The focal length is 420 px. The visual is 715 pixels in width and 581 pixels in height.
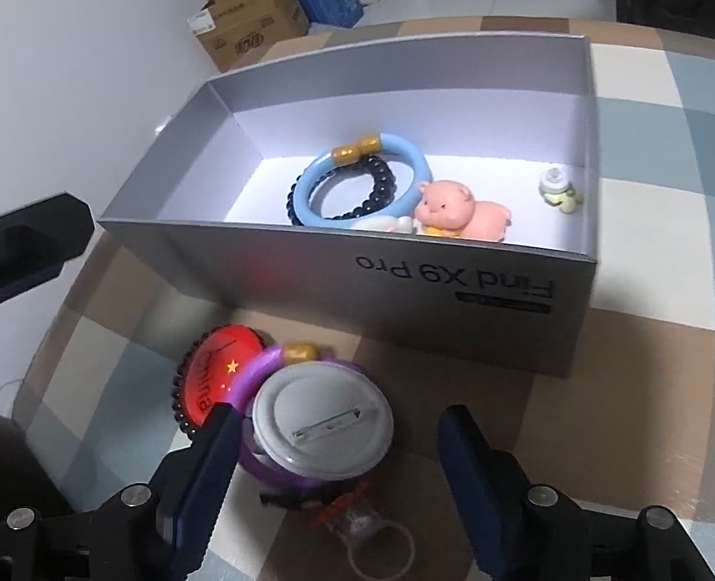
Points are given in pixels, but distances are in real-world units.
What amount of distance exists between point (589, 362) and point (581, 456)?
1.20 inches

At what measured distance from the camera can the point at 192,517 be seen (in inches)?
2.73

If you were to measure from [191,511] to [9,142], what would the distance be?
1026mm

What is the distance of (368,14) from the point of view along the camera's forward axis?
1.268 metres

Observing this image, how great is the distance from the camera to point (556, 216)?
150 mm

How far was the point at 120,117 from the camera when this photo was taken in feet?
2.956

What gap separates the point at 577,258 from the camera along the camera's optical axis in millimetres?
72

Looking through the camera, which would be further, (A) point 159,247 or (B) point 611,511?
(A) point 159,247

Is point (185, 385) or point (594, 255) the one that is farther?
point (185, 385)

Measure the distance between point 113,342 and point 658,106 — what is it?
0.319 metres

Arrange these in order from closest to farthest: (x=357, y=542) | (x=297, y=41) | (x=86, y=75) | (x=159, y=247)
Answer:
(x=357, y=542) → (x=159, y=247) → (x=297, y=41) → (x=86, y=75)

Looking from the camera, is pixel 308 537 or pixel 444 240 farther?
pixel 308 537

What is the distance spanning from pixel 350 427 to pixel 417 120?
0.131 m

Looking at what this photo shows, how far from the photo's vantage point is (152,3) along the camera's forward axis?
0.863 m

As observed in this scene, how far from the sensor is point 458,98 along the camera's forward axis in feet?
0.509

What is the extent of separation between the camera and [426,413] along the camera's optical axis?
131 mm

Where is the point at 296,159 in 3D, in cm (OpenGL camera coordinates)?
(-3.3, 7.3, -22.4)

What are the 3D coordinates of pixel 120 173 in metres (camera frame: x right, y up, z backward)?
(-0.620, 0.314, -0.948)

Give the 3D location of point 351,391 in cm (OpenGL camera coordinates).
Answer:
(-0.2, -3.2, -12.8)

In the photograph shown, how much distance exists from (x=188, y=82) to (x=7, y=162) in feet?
1.892

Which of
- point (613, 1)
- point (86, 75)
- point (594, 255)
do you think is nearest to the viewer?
point (594, 255)

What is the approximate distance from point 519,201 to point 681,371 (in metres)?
0.091

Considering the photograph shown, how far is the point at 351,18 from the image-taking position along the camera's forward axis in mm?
1213
